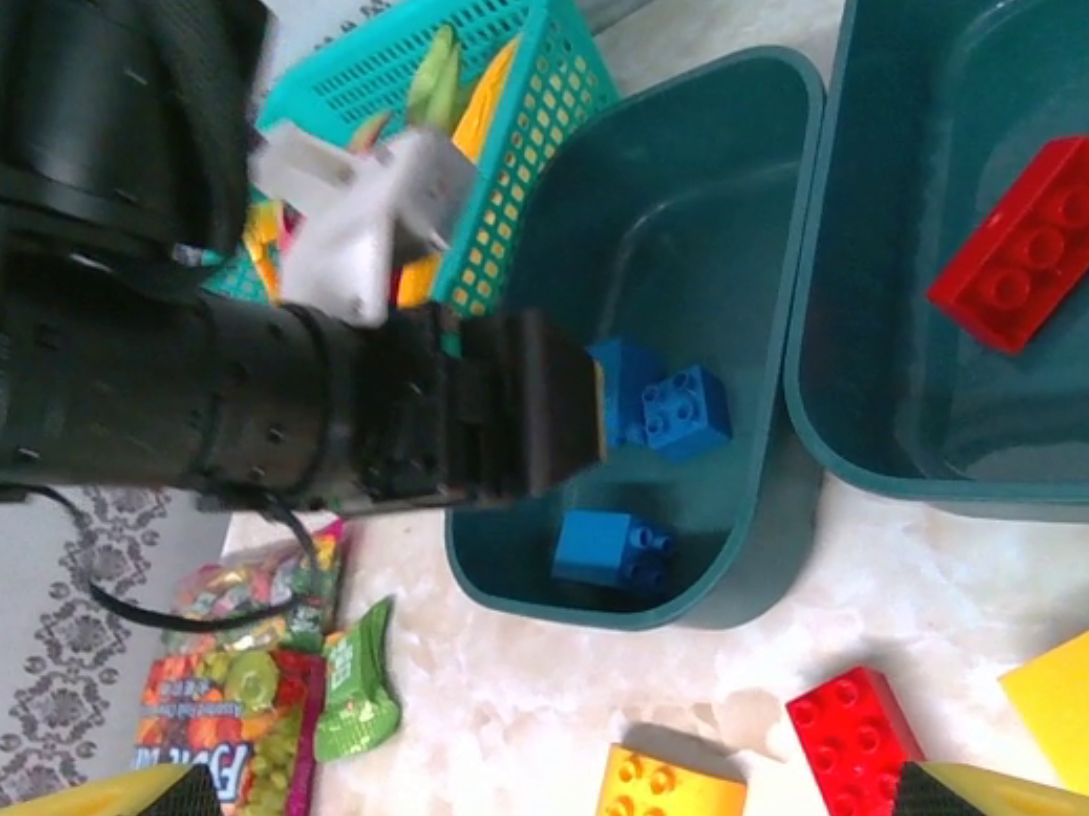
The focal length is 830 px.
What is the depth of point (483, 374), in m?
0.25
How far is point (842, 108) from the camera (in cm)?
29.6
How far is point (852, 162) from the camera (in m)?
0.30
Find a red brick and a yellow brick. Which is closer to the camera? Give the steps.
Red brick: pixel (855, 768), depth ≈ 26.7 cm
Yellow brick: pixel (670, 804), depth ≈ 31.1 cm
Compare the depths: 26.7 < 31.1
Closer: red brick
